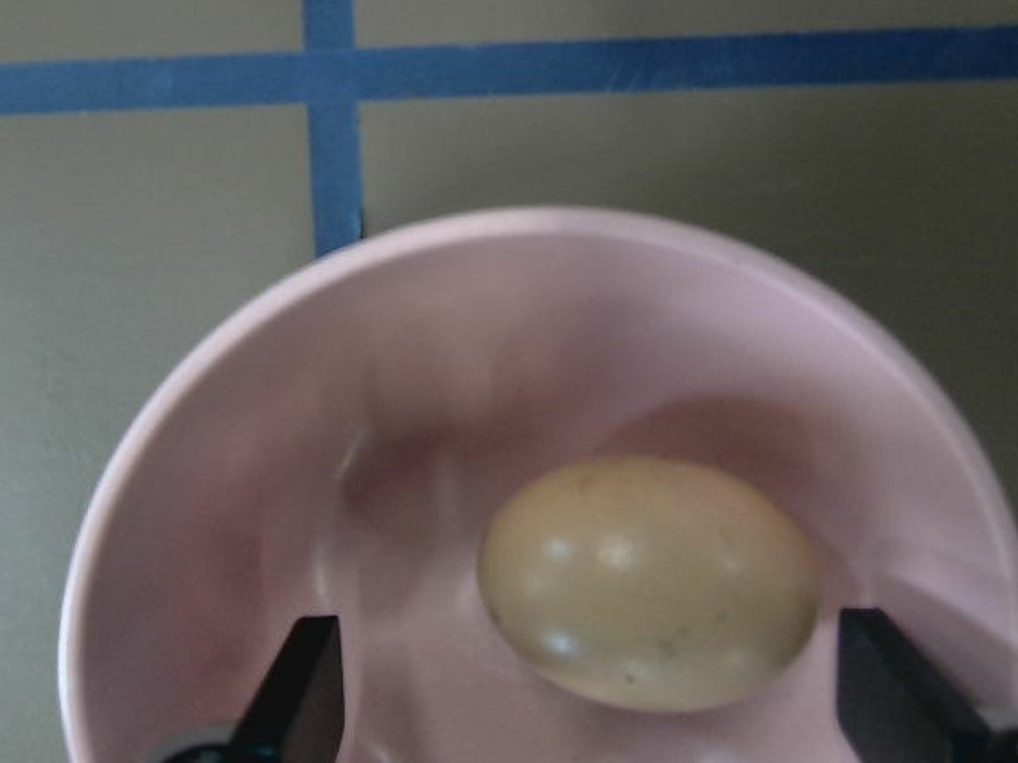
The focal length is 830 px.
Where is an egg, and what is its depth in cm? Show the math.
Pixel: (650, 582)
Opposite edges: (477, 562), (816, 605)
Size in pixels = sqrt((816 - 477)^2 + (605 - 562)^2) = 342 px
True size ≈ 5.7 cm
Depth = focal length * true size / size in pixels = 830 * 5.7 / 342 = 13.8 cm
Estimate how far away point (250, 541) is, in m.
0.148
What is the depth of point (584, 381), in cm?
15.9
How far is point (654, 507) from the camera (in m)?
0.137
